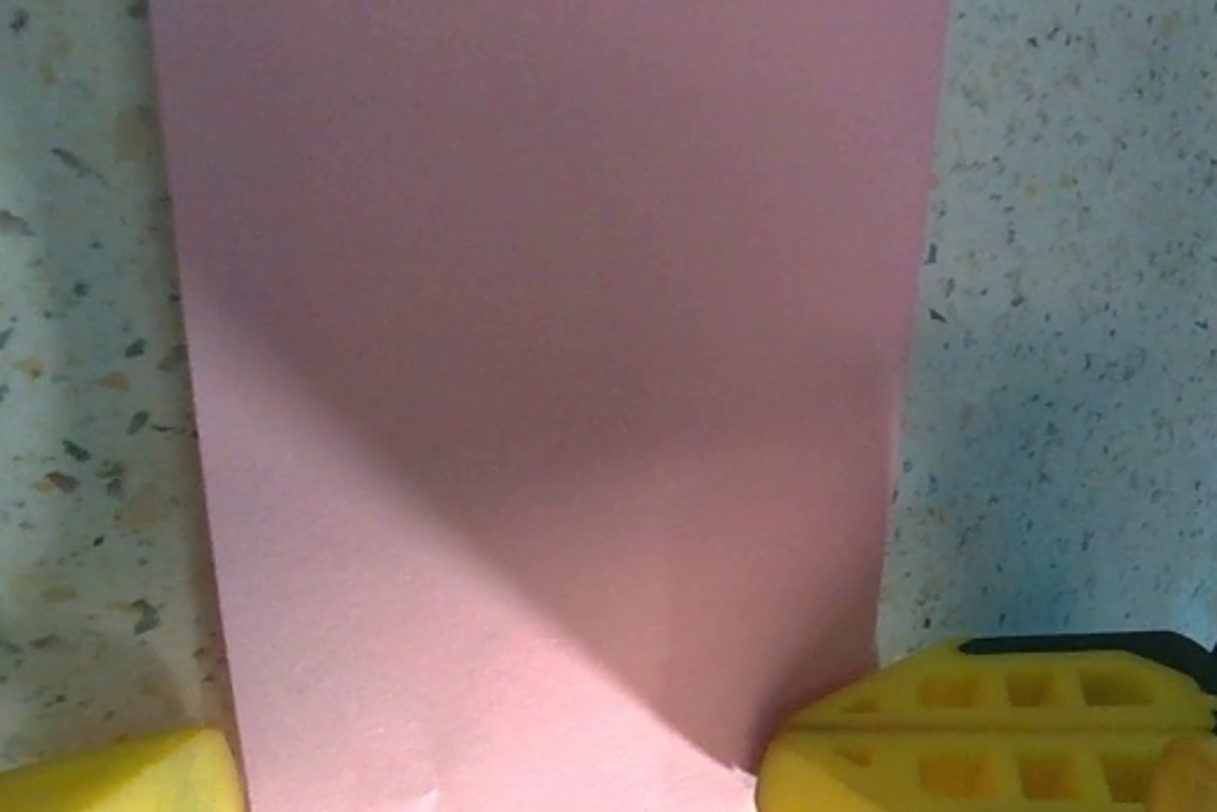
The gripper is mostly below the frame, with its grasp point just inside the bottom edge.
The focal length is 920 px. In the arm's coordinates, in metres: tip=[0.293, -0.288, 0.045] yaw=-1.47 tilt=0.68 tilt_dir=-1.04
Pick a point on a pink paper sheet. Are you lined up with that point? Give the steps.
Pink paper sheet: pixel (547, 174)
Spot straight below the gripper: (537, 667)
Error right in the picture ≈ 0.003 m
Error up in the picture ≈ 0.062 m
Picture right, in the arm's axes = (cos(yaw), sin(yaw)) = (cos(-1.47), sin(-1.47)) = (0.101, -0.995)
Picture up, in the arm's axes = (-sin(yaw), cos(yaw)) = (0.995, 0.101)
Move = error right × picture right + error up × picture up = 0.003 × (0.101, -0.995) + 0.062 × (0.995, 0.101) = (0.062, 0.003) m
New position = tip + move = (0.293, -0.288) + (0.062, 0.003) = (0.355, -0.285) m
Distance to move = √(0.062² + 0.003²) = 0.062 m
Lined up (within 0.02 m)? 0.062 ≥ 0.02, so no
